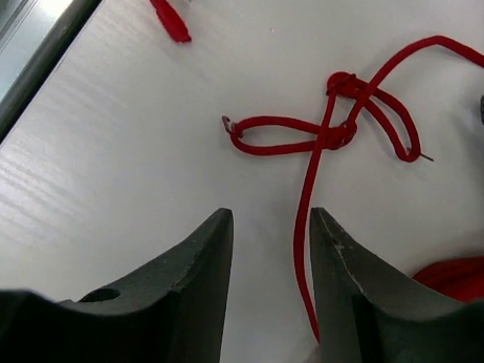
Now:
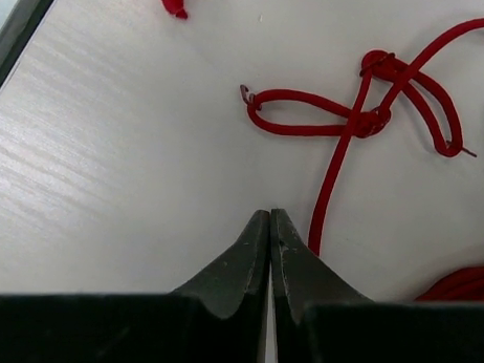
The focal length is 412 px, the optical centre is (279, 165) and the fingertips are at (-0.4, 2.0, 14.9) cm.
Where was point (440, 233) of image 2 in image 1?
[407, 231]
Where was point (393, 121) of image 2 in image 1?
[359, 133]
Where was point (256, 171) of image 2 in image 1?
[240, 187]
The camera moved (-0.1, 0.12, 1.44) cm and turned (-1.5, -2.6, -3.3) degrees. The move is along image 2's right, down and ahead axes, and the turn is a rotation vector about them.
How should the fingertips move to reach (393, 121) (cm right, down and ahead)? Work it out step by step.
Match in image 1: (359, 133)
Lens distortion: small
Corrected for the turn = (359, 133) rotated by (1.5, 2.6, 3.3) degrees = (381, 127)
Parallax in x = 381 − 393 = -12 px
Pixels from centre = 381 − 279 = 102 px
Depth = (focal length × move right − pixels from centre × move ahead) ÷ parallax = (412 × (-0.1) − 102 × 1.44) ÷ (-12) = (-41.2 − 146.88) ÷ (-12) = -188.08 ÷ (-12) = 15.7 cm
Right of the camera = (x − centre x) × depth ÷ focal length = (393 − 279) × 15.7 ÷ 412 = 4.3 cm
Down from the camera = (y − centre y) × depth ÷ focal length = (121 − 165) × 15.7 ÷ 412 = -1.7 cm
Offset = (right, down, depth) − fingertips = (4.3, -1.7, 15.7) − (-0.4, 2.0, 14.9) = (4.7, -3.7, 0.8) cm
Between the fingers? no
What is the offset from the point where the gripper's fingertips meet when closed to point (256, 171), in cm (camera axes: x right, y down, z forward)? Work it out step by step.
Match in image 1: (240, 187)
Lens distortion: small
Corrected for the turn = (240, 187) rotated by (1.5, 2.6, 3.3) degrees = (258, 174)
Parallax in y = 174 − 171 = 3 px, too small to triangulate
Depth by eye ≈ 14.7 cm
Right of the camera = (x − centre x) × depth ÷ focal length = (256 − 279) × 14.7 ÷ 412 = -0.8 cm
Down from the camera = (y − centre y) × depth ÷ focal length = (171 − 165) × 14.7 ÷ 412 = 0.2 cm
Offset = (right, down, depth) − fingertips = (-0.8, 0.2, 14.7) − (-0.4, 2.0, 14.9) = (-0.4, -1.8, -0.2) cm
Between the fingers? maybe
